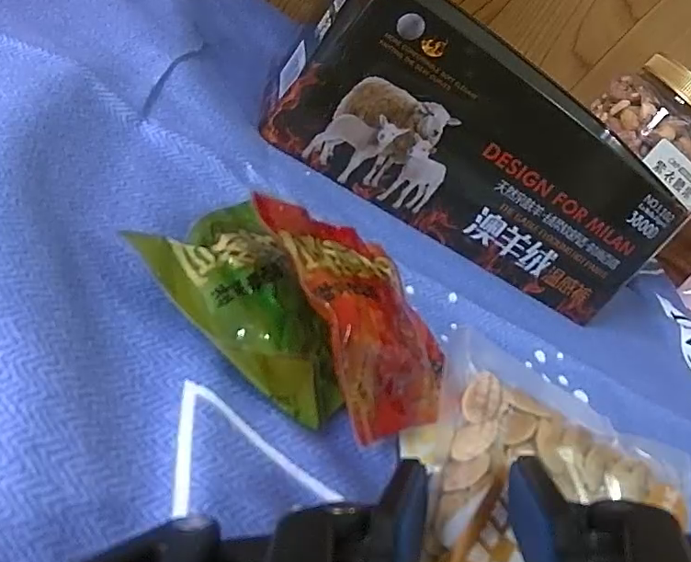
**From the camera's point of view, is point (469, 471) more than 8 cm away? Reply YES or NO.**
YES

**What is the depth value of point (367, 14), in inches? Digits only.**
9.9

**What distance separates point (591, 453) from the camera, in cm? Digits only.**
17.1

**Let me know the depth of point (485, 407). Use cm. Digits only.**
17.4

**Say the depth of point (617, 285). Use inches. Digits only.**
13.2

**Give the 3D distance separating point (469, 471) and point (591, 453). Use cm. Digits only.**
4.0

